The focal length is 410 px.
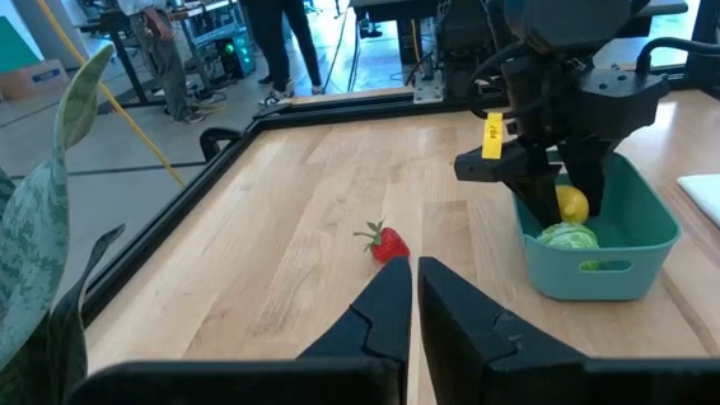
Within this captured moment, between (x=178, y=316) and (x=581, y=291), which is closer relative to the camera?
(x=581, y=291)

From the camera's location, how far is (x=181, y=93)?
3.570m

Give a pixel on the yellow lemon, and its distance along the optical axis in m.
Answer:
(570, 203), 0.326 m

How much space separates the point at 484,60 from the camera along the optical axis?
2.140 ft

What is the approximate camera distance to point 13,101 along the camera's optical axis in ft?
16.347

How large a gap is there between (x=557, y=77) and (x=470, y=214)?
0.567 feet

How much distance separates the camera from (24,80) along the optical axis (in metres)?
5.025

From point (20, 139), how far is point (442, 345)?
486.5 centimetres

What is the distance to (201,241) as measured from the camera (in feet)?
1.545

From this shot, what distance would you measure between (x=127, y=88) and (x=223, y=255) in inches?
184.71

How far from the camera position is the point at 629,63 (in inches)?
28.46

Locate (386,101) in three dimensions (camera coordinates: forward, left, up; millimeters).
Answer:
(740, -47, 181)

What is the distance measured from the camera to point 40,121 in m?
4.279

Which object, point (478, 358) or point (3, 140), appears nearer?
point (478, 358)

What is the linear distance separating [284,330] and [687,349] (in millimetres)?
286

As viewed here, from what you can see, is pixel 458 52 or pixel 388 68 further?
pixel 388 68

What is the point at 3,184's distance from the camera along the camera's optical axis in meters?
0.177

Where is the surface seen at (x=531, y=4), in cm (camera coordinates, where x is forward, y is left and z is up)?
(23.5, -9.9, 11.5)
